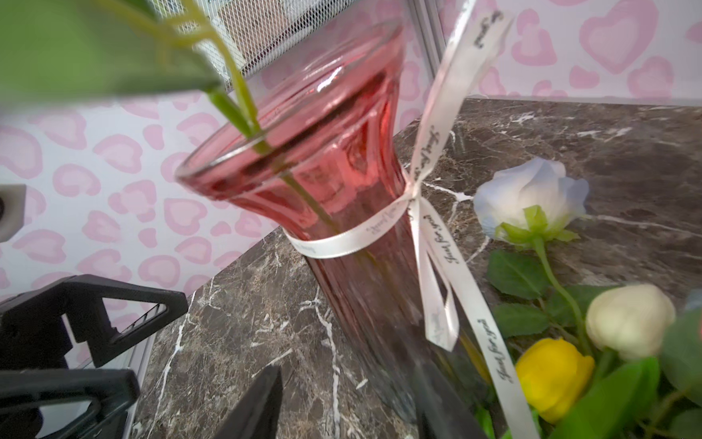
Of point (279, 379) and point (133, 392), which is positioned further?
point (133, 392)

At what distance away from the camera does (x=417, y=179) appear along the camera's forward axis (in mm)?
113

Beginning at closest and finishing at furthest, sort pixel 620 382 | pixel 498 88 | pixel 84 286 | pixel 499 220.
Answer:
pixel 620 382, pixel 84 286, pixel 499 220, pixel 498 88

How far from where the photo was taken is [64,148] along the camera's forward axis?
40.4 cm

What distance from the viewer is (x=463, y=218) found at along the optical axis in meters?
0.321

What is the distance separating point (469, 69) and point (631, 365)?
6.49 inches

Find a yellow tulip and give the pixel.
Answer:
(552, 378)

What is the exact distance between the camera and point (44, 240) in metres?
0.431

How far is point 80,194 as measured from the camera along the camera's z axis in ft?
1.413

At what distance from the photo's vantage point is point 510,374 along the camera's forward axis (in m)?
0.117

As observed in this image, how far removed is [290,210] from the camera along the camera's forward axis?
0.099 meters

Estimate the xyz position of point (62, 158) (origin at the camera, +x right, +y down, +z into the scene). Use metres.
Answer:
(-0.452, -0.089, 0.407)

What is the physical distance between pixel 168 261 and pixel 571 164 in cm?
65.9

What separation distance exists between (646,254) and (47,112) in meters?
0.714

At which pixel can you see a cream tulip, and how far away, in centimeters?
(628,319), 15.6 centimeters

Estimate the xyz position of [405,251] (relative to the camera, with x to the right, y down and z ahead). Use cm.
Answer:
(2.4, 1.3, 11.8)

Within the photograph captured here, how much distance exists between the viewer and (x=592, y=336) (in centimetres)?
16.8

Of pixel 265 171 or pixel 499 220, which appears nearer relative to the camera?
pixel 265 171

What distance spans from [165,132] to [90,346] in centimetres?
37.0
